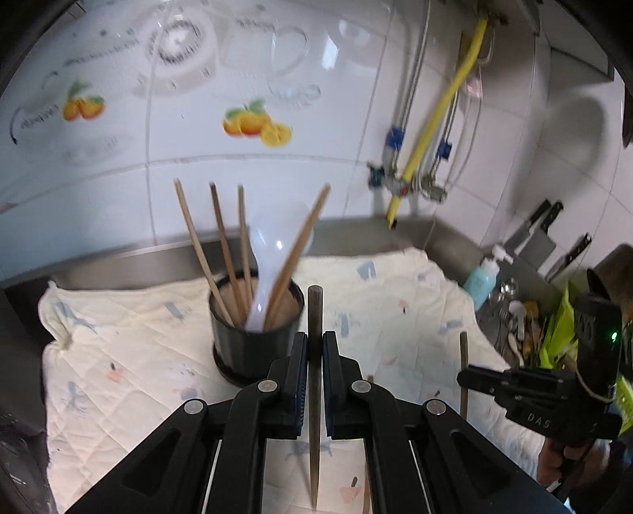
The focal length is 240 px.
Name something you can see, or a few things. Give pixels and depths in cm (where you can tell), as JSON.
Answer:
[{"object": "black utensil holder", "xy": [253, 340], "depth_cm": 21.8}, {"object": "dark chopstick", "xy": [315, 316], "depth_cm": 13.0}, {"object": "green rack", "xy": [558, 340]}, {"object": "white spoon", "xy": [273, 253], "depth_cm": 27.7}, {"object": "quilted cloth", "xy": [119, 356], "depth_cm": 24.1}]

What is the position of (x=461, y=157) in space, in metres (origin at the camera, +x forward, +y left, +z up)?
(0.487, -0.368, 0.297)

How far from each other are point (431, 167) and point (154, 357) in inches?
23.73

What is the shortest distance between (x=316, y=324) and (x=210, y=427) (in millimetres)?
78

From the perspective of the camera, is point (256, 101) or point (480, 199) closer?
point (256, 101)

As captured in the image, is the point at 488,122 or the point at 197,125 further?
the point at 488,122

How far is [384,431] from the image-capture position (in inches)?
2.24

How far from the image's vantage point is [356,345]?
14.10 inches

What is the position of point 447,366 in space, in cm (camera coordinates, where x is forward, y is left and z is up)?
(34.4, -21.8, -15.3)

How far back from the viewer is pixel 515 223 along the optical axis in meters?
0.57

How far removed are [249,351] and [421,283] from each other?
16.18 inches

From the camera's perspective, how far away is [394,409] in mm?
66

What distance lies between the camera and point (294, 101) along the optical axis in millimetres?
273

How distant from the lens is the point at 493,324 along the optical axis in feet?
1.53

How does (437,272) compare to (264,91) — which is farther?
(437,272)

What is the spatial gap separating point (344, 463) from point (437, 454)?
0.751 ft

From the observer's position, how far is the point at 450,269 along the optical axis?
0.58 m

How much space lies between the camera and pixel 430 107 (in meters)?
0.38
